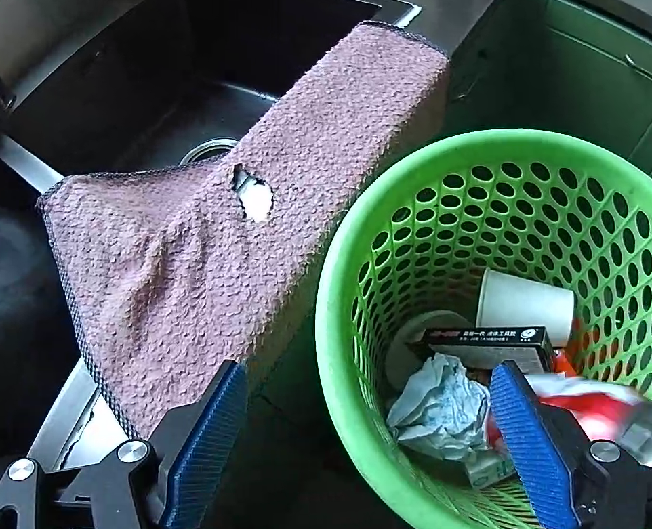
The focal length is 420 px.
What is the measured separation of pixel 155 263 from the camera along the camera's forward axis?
0.802 ft

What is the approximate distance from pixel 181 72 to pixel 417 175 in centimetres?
49.5

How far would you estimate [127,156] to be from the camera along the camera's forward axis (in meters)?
0.551

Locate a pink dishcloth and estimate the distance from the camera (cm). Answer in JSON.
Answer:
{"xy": [245, 228], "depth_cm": 26.3}

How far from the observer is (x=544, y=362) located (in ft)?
0.945

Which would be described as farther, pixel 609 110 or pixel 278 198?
pixel 609 110

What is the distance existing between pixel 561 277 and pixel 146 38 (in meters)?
0.598

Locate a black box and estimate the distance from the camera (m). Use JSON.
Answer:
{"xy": [485, 345], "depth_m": 0.309}

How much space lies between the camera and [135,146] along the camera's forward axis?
558 millimetres

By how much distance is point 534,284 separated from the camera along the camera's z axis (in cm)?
33.5

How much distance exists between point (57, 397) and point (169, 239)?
129 millimetres

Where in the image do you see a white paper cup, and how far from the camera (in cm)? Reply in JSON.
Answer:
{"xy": [526, 304], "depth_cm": 32.6}

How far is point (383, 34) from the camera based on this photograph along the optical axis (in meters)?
0.351

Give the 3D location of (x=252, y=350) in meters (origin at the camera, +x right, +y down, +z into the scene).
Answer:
(-0.042, 0.048, 0.229)

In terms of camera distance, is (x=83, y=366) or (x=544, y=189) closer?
(x=83, y=366)

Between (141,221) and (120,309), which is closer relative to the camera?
(120,309)

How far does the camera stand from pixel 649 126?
563 mm

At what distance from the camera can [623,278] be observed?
0.276 m

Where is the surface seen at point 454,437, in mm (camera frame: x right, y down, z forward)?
(89, 124, 269)

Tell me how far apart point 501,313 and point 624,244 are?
12.1 centimetres

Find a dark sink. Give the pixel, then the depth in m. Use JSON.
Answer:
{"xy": [177, 72], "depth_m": 0.567}
